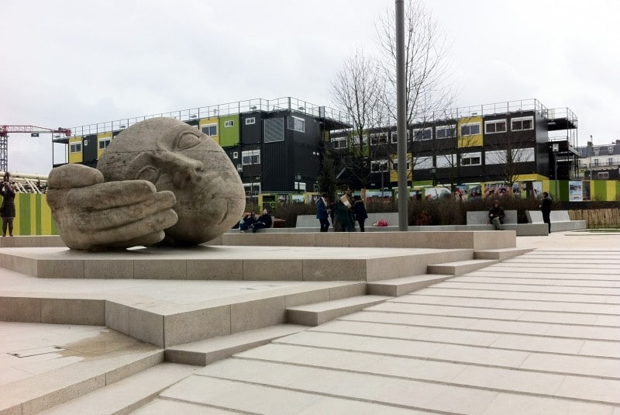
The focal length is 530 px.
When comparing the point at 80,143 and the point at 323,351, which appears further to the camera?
the point at 80,143

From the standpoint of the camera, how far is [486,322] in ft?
19.4

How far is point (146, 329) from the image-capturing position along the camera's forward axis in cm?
507

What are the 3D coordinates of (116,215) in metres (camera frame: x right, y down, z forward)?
(-3.34, 0.13, 9.07)

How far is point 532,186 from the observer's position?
35.8m

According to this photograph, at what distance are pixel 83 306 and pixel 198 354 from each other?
196 cm

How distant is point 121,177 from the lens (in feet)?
31.8

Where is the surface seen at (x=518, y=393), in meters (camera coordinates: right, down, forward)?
(1.54, 1.37, 3.88)

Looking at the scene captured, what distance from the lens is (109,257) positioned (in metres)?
8.87

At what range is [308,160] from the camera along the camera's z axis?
46188mm

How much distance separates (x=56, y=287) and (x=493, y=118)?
1718 inches

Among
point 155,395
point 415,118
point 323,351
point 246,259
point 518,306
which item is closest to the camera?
point 155,395

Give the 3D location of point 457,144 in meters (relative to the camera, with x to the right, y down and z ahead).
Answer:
(11.29, -4.80, 40.19)

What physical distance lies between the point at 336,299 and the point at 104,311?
2826 millimetres

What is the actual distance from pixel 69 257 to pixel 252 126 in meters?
37.2

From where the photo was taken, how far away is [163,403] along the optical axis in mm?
4000

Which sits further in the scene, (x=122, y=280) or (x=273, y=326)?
(x=122, y=280)

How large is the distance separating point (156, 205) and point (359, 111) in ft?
73.7

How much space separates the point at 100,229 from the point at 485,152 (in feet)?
137

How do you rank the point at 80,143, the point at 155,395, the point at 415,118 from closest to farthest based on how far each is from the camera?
the point at 155,395
the point at 415,118
the point at 80,143

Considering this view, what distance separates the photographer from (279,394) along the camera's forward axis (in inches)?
160

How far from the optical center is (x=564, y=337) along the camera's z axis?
527cm
